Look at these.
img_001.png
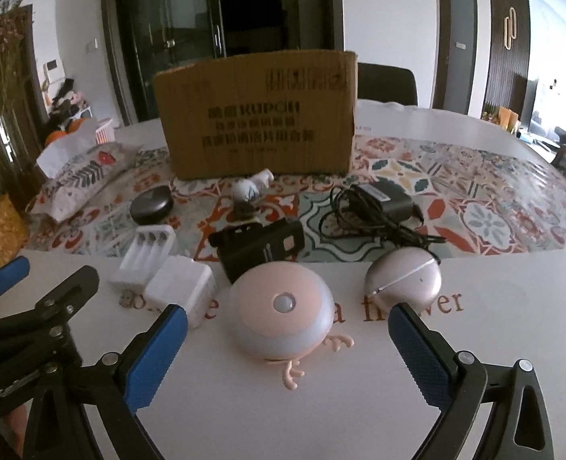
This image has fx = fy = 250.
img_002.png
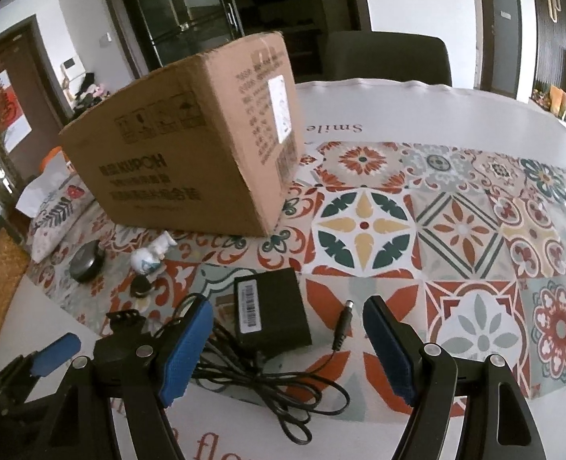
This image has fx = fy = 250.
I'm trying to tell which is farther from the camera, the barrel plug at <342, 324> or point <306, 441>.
The barrel plug at <342, 324>.

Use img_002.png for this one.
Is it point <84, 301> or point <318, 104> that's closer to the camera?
Point <84, 301>.

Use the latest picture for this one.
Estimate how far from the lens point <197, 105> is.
About 12.1 cm.

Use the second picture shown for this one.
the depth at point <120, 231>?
About 27.7 cm.

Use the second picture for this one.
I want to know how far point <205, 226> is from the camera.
About 21.8 cm.

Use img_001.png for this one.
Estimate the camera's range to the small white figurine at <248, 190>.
About 25.4 cm.

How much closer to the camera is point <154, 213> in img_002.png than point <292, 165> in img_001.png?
6.0 cm.

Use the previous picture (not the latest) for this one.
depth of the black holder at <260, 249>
About 18.7 cm.

